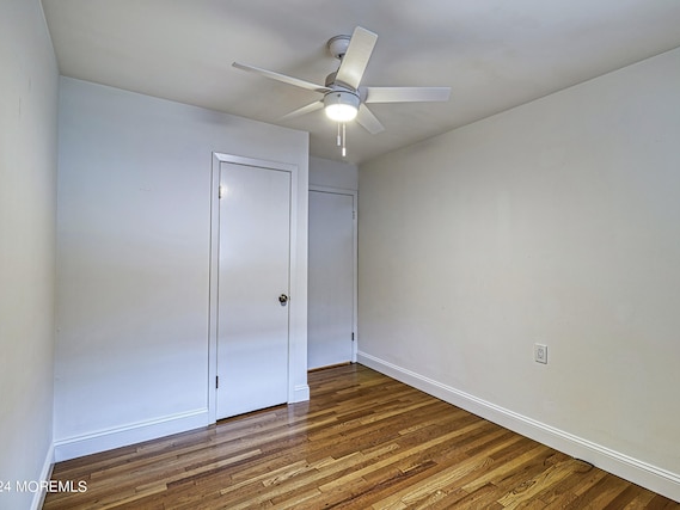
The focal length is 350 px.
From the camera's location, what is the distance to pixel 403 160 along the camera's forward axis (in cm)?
369

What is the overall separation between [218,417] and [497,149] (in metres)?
3.08

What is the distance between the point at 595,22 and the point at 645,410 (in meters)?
2.10

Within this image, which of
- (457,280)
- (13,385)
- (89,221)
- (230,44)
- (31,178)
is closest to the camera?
(13,385)

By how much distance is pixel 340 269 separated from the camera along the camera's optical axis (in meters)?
4.28

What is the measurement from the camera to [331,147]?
3.73 m

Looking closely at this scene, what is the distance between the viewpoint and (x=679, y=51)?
6.07ft

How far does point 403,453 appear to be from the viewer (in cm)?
234

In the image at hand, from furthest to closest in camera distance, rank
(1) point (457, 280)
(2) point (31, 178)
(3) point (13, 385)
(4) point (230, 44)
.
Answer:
(1) point (457, 280) → (4) point (230, 44) → (2) point (31, 178) → (3) point (13, 385)

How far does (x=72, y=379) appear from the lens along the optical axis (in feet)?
7.64

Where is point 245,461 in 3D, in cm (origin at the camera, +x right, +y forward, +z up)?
(-60, 227, -132)

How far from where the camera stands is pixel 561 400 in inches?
92.5

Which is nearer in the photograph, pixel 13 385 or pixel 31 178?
pixel 13 385

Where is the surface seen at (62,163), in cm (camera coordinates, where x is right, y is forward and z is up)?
(-177, 230, 59)

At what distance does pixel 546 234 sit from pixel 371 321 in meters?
2.23

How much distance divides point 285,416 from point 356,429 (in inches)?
24.7

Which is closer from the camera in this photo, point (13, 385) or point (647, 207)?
point (13, 385)

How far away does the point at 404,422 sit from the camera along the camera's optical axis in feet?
9.13

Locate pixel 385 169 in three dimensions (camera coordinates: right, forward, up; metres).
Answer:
(0.52, 3.95, 0.97)

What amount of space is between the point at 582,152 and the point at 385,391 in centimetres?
259

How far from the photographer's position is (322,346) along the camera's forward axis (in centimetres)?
415

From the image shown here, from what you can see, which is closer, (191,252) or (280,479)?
(280,479)

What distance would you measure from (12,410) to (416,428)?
2367 millimetres
